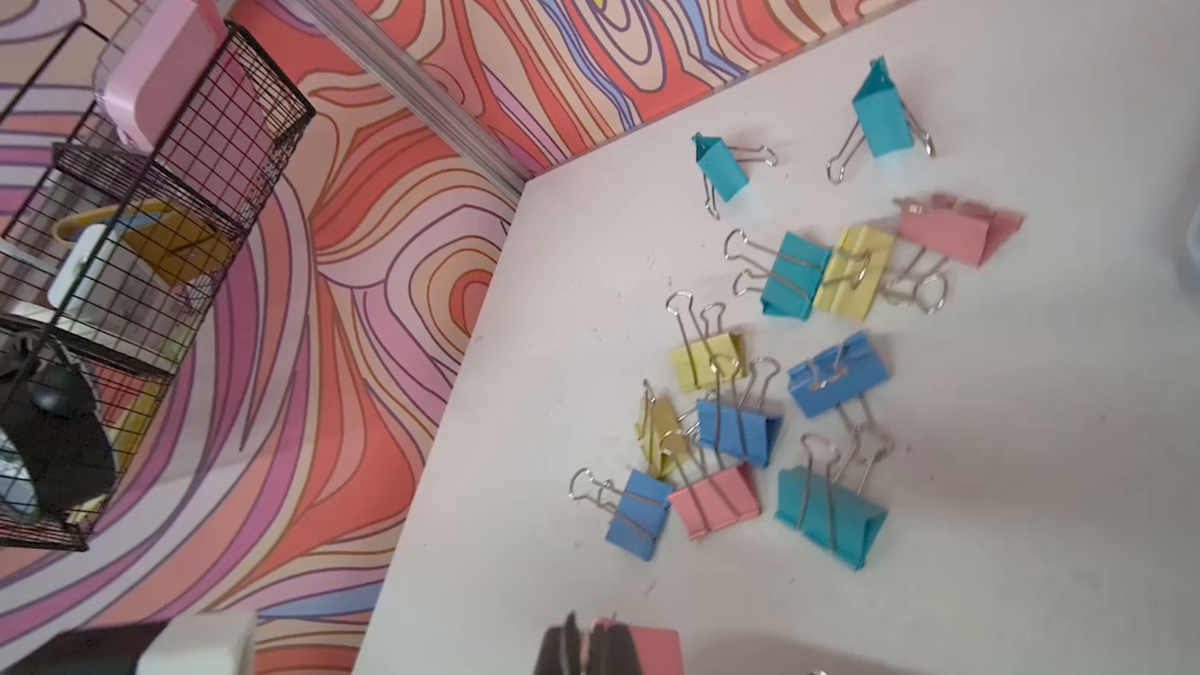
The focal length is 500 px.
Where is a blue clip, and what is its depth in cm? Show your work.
Pixel: (843, 371)
Edges: (822, 351), (848, 399)
Apparent size = sqrt((848 - 822)^2 + (399 - 351)^2) = 55 px
Real size: about 3.2 cm
Distance from the camera = focal length * real size / apparent size = 500 * 3.2 / 55 = 29.1 cm
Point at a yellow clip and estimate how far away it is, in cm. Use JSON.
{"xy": [863, 252], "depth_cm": 30.9}
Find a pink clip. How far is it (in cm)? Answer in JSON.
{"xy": [963, 230], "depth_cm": 28.6}
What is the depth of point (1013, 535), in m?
0.235
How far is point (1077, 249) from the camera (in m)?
0.263
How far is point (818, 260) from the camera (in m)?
0.356
